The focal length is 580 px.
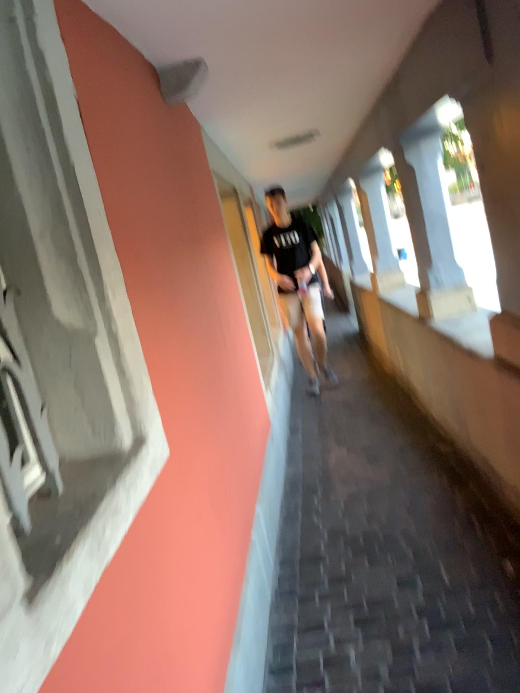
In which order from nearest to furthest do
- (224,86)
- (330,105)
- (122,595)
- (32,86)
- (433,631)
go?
(122,595) → (32,86) → (433,631) → (224,86) → (330,105)

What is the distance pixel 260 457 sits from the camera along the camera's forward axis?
2.95 m

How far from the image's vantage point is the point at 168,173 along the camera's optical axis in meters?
2.07

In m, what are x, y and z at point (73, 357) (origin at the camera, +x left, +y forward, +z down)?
(0.41, 1.28, 0.04)

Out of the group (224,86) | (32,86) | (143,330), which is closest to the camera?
(32,86)

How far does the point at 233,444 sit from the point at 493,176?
1430mm

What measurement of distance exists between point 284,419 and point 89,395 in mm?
2952

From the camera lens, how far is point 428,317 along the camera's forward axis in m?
3.62

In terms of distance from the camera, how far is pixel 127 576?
108cm

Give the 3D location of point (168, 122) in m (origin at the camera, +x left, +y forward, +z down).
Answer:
(0.34, 2.20, -0.82)

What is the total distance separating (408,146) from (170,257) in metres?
2.26

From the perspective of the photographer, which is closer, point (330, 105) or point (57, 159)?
point (57, 159)

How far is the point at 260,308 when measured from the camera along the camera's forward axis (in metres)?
4.69

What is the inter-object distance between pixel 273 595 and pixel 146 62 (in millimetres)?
2033

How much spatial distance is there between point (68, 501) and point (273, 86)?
2.34 meters

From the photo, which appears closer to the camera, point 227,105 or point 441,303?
point 227,105

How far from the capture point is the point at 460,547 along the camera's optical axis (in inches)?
93.8

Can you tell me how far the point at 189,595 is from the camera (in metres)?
1.40

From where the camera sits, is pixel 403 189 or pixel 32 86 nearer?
pixel 32 86

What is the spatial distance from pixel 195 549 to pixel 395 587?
1.05m

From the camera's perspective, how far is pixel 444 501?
9.17ft

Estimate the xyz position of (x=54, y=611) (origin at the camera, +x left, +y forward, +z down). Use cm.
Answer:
(29, 81, 38)

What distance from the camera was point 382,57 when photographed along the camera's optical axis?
2.68 m
